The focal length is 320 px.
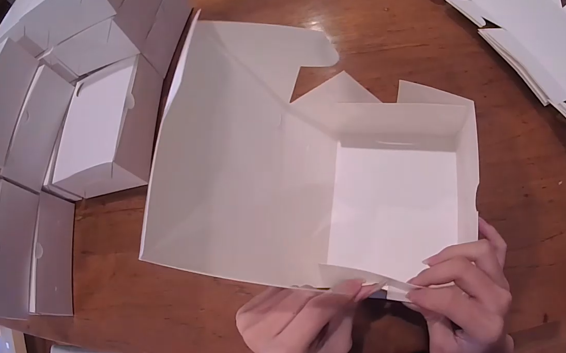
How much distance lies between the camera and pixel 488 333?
15.4 centimetres

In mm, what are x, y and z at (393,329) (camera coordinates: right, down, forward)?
(98, 134, 249)

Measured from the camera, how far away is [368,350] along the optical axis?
0.811 ft

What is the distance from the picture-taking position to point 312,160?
0.976 feet

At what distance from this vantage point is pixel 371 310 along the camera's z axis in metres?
0.258

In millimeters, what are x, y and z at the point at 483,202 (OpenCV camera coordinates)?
(194, 21, 267)

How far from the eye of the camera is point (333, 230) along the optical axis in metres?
0.296

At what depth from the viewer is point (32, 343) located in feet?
3.258

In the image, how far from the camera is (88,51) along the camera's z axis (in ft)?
1.145

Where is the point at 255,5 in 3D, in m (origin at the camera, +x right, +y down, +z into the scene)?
(-0.043, -0.267, 0.444)

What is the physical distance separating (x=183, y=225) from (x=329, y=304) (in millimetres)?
95

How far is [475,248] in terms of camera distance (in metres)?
0.186

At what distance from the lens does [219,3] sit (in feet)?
1.532
